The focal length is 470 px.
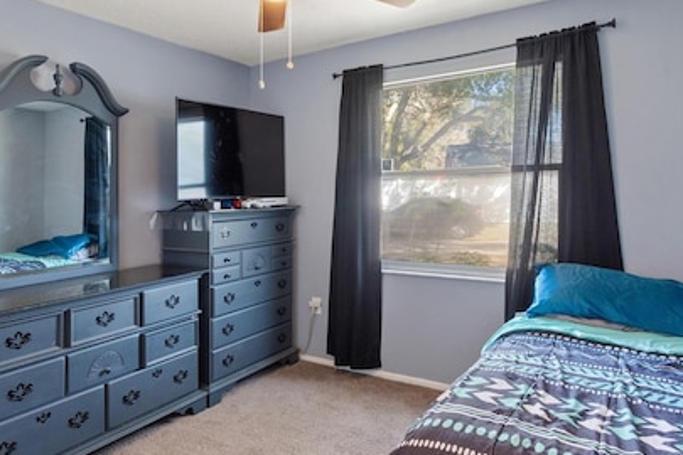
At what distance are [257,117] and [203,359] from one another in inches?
72.1

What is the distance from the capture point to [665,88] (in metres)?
2.73

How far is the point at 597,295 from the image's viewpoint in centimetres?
258

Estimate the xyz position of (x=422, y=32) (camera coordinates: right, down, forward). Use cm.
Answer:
(54, -137, 333)

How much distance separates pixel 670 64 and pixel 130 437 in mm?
3545

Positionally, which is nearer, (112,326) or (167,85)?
(112,326)

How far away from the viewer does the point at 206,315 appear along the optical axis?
300 centimetres

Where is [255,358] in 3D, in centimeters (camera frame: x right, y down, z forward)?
(-64, 94, 339)

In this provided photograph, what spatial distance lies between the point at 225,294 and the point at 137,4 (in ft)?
6.19

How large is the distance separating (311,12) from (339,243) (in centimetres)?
163

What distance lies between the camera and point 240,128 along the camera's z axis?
3.43 m

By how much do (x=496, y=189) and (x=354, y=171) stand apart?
3.17 feet

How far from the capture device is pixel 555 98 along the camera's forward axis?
292cm

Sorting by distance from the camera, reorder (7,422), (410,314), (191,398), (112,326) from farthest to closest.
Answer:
(410,314) > (191,398) > (112,326) > (7,422)

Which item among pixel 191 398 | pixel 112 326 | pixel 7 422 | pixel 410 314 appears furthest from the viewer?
pixel 410 314

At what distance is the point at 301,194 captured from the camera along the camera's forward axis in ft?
12.5

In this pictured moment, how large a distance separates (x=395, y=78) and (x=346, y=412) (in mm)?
2301

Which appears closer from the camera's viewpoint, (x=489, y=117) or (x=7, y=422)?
(x=7, y=422)

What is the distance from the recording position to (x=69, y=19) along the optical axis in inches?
102

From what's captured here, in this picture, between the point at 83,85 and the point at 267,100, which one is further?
the point at 267,100

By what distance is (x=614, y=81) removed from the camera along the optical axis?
2.82m

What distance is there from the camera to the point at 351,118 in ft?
11.5

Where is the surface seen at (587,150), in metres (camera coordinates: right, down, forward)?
(1.36, -0.44, 2.83)
